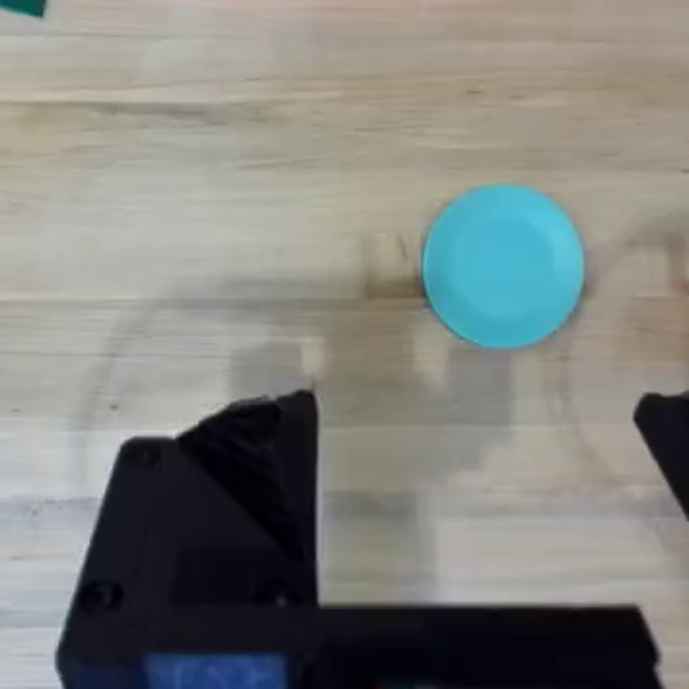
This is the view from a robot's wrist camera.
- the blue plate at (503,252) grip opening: 4 inches.
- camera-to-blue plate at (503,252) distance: 20 inches.
